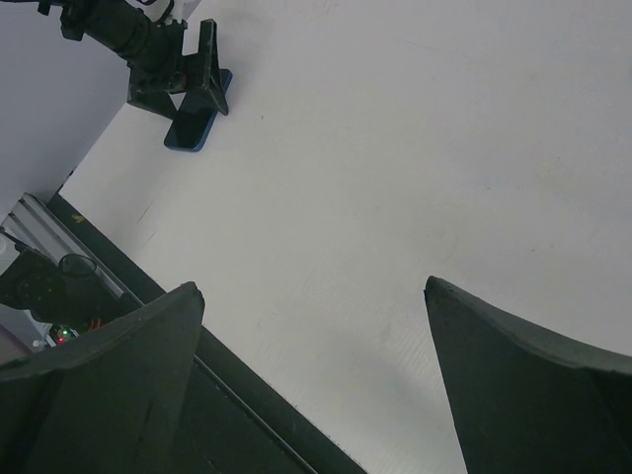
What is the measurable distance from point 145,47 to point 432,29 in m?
0.359

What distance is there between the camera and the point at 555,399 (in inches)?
2.71

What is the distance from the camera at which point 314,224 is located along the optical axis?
458 mm

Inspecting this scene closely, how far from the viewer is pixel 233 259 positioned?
48.4cm

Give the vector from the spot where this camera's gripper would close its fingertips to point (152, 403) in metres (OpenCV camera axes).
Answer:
(-0.043, 0.026, -0.046)

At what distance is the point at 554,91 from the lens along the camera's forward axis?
16.00 inches

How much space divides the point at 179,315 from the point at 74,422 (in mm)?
53

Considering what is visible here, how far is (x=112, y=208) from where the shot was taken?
23.57 inches

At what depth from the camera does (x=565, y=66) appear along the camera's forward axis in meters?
0.411

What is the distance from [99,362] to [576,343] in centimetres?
10.3

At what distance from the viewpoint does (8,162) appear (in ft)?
2.142

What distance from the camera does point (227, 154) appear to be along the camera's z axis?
546 millimetres

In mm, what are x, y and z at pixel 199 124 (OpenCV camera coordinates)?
(-175, -175, 574)

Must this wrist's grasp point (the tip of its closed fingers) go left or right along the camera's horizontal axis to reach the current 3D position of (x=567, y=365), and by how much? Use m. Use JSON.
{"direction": "right", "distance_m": 0.045}

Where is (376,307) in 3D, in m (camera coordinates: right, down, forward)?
(0.061, 0.067, 0.398)

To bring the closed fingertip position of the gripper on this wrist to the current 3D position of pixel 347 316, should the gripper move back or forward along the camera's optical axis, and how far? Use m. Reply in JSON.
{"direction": "forward", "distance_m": 0.257}

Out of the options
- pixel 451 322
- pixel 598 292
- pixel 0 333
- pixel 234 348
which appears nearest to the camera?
pixel 451 322

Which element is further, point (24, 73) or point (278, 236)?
point (24, 73)

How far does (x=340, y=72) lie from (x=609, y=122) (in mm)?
316

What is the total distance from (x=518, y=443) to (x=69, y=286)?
1.742 ft

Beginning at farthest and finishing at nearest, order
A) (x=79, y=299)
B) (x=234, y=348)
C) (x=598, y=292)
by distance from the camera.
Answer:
(x=79, y=299) > (x=234, y=348) > (x=598, y=292)

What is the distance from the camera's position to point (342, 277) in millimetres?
423

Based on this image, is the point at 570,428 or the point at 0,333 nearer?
the point at 570,428

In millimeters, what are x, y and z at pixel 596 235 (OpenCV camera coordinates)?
(255, -6, 347)

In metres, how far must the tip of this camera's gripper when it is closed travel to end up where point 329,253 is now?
0.290

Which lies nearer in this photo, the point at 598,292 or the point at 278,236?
the point at 598,292

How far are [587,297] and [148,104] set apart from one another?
22.83 inches
